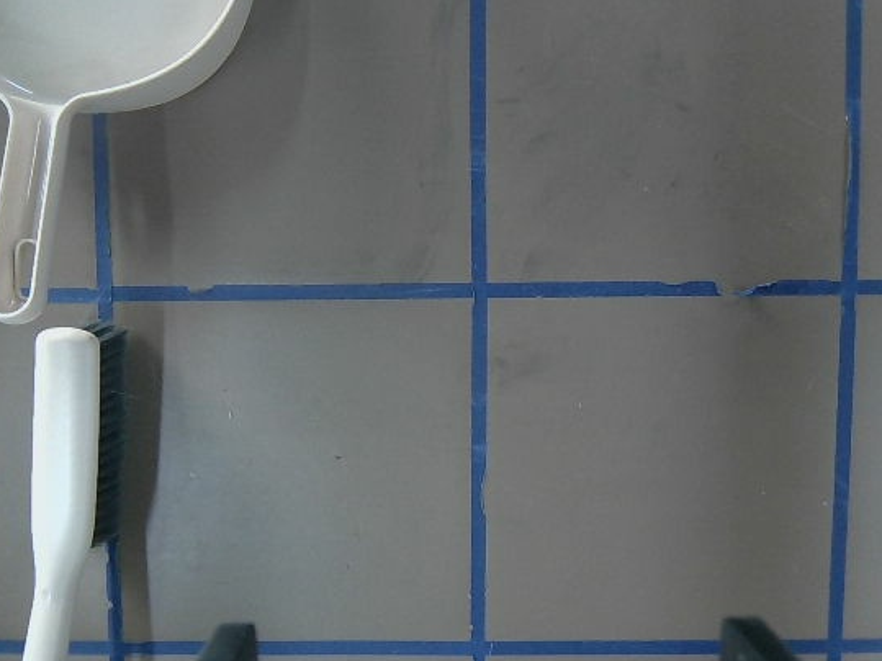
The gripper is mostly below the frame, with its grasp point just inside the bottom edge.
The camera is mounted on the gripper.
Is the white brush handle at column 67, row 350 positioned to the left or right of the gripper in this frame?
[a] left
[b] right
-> a
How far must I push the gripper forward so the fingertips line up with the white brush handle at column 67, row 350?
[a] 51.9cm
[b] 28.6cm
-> b
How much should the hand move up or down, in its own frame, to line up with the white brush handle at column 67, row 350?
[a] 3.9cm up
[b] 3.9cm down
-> a
